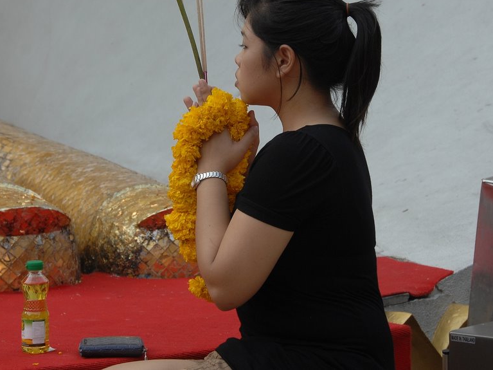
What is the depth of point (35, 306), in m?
3.649
